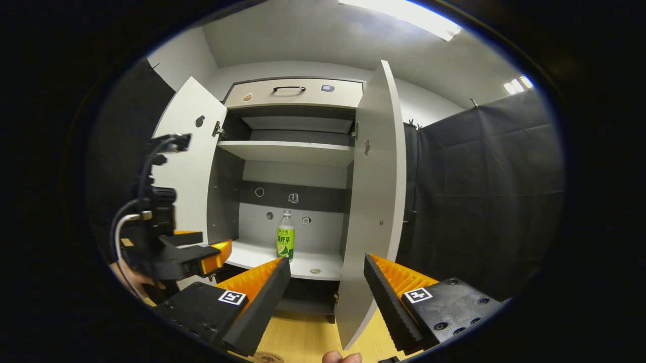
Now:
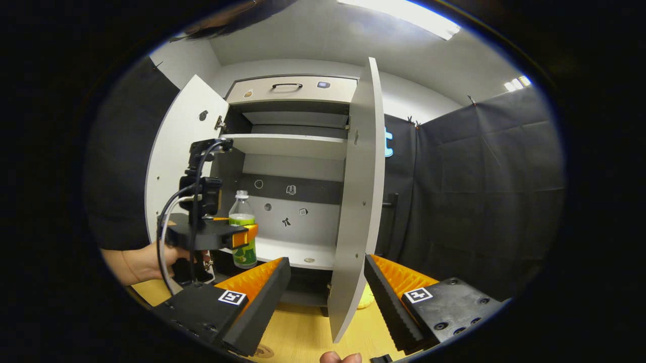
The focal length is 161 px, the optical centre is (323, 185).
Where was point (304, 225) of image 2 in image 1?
[307, 233]
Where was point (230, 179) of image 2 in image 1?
[229, 187]
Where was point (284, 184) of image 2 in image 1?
[286, 192]
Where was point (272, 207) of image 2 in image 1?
[274, 216]
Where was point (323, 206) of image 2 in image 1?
[326, 214]
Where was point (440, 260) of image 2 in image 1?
[443, 264]
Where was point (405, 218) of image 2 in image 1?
[407, 223]
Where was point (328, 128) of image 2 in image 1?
[331, 133]
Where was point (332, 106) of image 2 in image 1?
[336, 111]
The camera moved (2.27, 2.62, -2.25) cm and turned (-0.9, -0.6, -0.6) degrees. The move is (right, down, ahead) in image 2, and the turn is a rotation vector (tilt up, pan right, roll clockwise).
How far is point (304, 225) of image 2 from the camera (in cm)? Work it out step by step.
In image 1: (307, 233)
Lens distortion: too large to triangulate
Depth by eye: about 73.5 cm
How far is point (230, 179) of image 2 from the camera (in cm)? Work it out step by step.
In image 1: (229, 187)
Lens distortion: too large to triangulate
Depth by eye: about 61.7 cm
